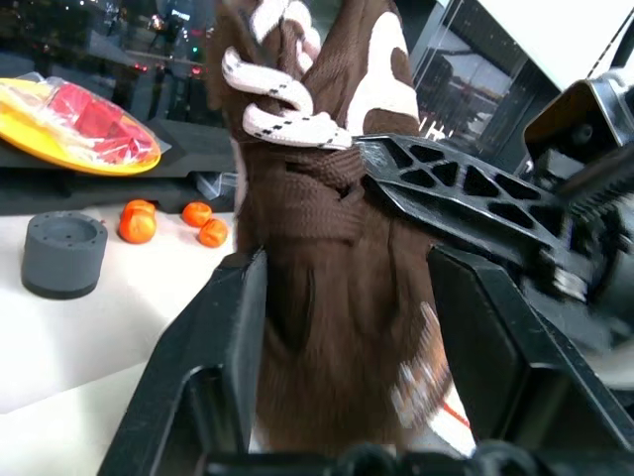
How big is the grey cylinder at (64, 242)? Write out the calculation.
Real size ≈ 8.4 cm
Edges: (56, 298), (70, 211)
Size in pixels = √((70 - 56)² + (298 - 211)²) = 88 px
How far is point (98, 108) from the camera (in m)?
0.44
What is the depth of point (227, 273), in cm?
8.0
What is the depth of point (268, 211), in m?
0.10
